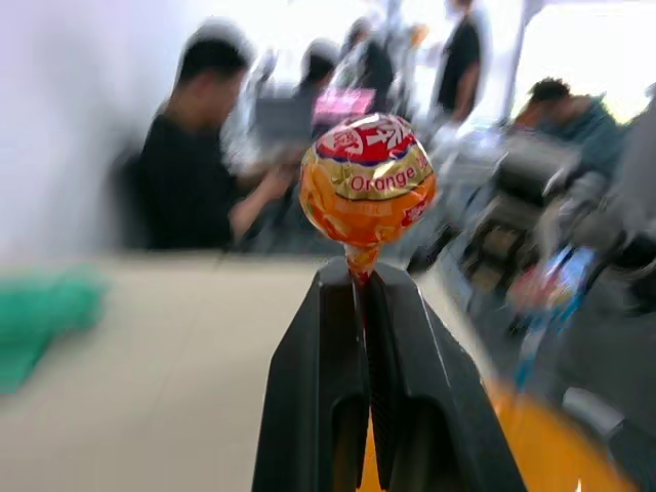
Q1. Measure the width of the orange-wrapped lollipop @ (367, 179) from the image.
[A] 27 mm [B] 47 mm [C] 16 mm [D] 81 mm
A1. [A] 27 mm

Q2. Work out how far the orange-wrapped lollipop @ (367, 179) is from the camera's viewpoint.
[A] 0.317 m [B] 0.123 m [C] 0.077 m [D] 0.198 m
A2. [C] 0.077 m

